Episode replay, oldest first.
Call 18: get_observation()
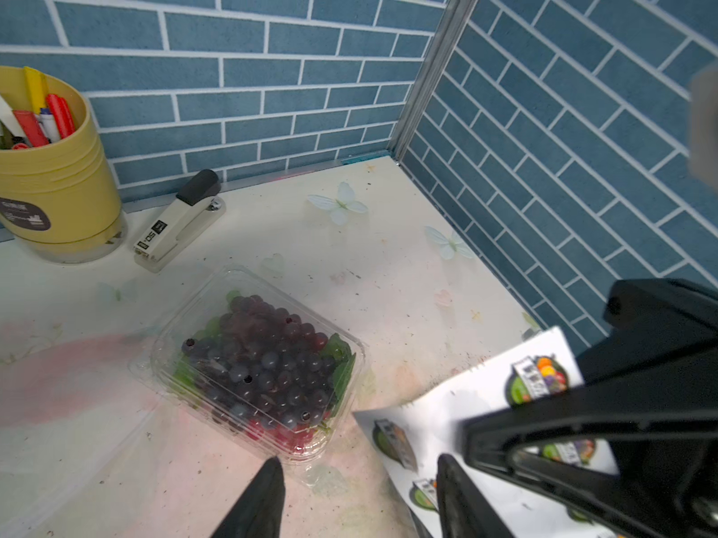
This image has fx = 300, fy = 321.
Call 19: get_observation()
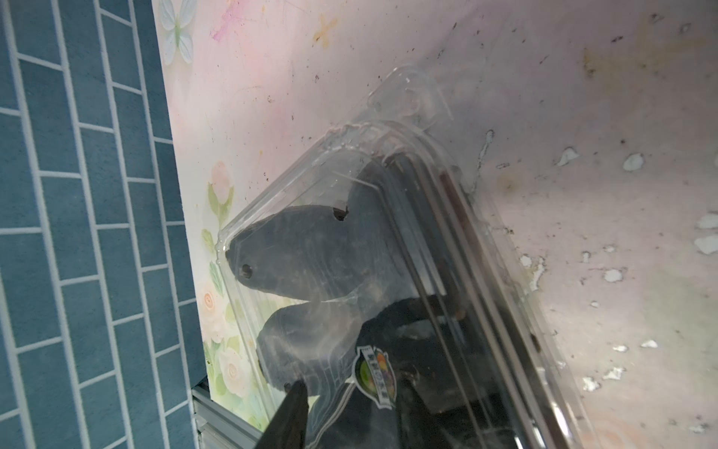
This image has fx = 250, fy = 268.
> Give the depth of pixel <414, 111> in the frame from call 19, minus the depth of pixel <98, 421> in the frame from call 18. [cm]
-13.2 centimeters
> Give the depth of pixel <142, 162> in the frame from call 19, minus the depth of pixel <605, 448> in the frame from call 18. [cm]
30.1 centimeters
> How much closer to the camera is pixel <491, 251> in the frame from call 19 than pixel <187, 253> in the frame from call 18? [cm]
27.7 centimeters
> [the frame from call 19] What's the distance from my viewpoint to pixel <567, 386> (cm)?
13.2 centimeters
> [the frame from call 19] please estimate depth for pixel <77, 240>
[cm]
33.2 centimeters
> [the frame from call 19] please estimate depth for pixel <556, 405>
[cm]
13.6 centimeters
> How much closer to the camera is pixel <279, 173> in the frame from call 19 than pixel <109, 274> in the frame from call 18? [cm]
13.3 centimeters
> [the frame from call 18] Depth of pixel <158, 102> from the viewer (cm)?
39.0 centimeters
